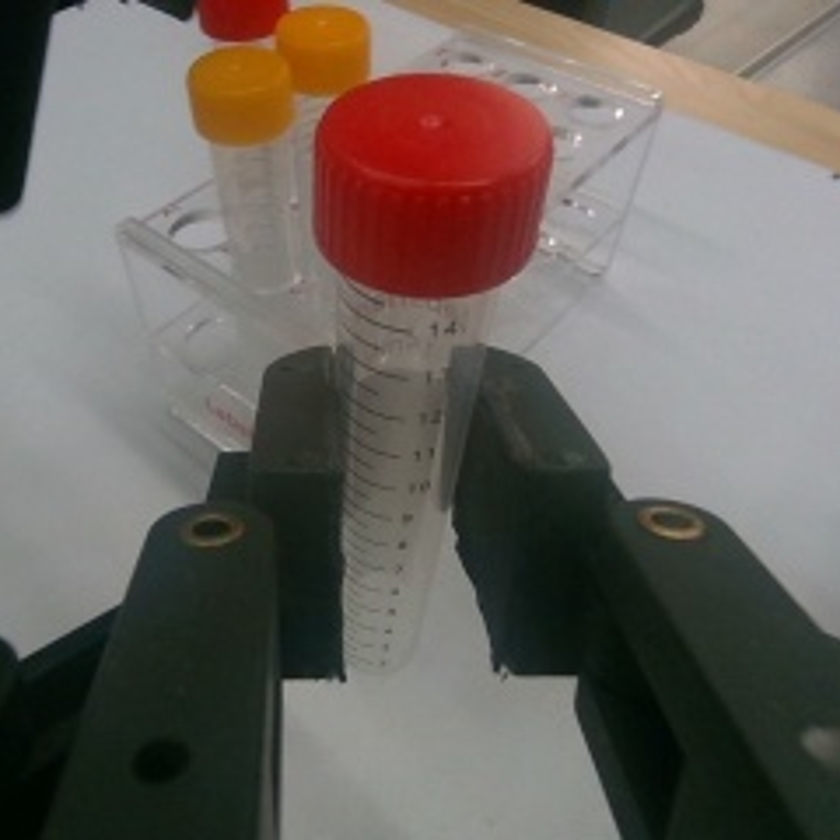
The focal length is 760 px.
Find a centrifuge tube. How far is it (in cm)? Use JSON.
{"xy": [243, 106], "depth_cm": 14.6}
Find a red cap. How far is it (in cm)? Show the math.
Pixel: (432, 141)
Endpoints: (316, 185), (544, 185)
Size in pixels = 544 - 316 = 228 px
Actual size ≈ 1.8 cm
Depth = focal length · actual size / size in pixels = 760 · 1.8 / 228 = 6.0 cm
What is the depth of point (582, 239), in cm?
27.2
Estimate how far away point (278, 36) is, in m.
0.16
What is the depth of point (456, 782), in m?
0.18
